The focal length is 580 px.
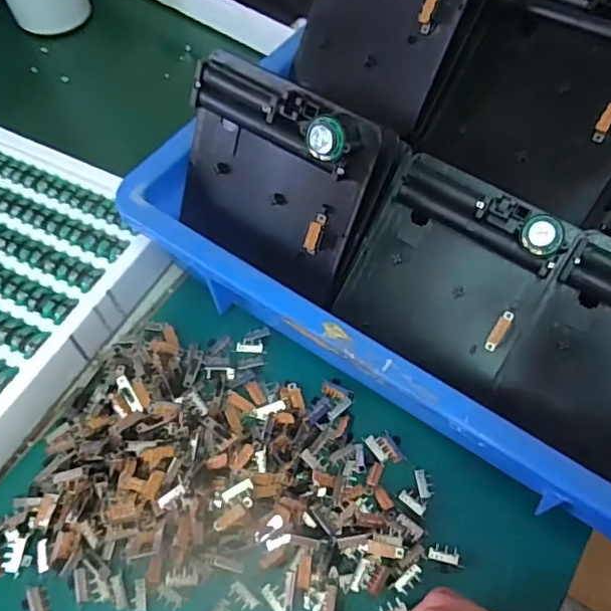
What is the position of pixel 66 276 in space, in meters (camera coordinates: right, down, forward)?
(-0.146, -0.017, 0.376)

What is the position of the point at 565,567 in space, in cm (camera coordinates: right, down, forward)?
(14.0, 14.1, 29.1)

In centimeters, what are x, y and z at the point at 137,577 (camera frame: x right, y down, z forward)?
(-8.6, 14.0, 29.9)

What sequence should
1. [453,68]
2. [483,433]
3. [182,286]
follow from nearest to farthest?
[483,433], [453,68], [182,286]

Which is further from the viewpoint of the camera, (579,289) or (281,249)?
(281,249)

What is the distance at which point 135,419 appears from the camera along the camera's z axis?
0.34 m

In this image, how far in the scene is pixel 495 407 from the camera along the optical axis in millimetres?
316

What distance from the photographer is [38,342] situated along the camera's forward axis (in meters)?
0.35

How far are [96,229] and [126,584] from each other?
0.716 ft

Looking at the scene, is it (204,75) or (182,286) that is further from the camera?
(182,286)

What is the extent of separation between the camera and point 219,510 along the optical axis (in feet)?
1.00

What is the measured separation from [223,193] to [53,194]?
0.447ft

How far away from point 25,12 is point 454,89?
1.304 ft

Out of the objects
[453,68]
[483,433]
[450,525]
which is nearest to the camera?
[483,433]

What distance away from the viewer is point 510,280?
31.3cm

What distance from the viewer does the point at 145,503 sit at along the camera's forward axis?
310mm

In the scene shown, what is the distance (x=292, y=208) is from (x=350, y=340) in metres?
0.09

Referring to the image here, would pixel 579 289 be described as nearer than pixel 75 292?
Yes

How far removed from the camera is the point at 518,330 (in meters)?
0.31

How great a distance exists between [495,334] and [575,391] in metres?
0.05

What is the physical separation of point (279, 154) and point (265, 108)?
0.03 meters

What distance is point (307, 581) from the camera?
0.957 feet

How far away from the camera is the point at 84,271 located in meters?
0.38
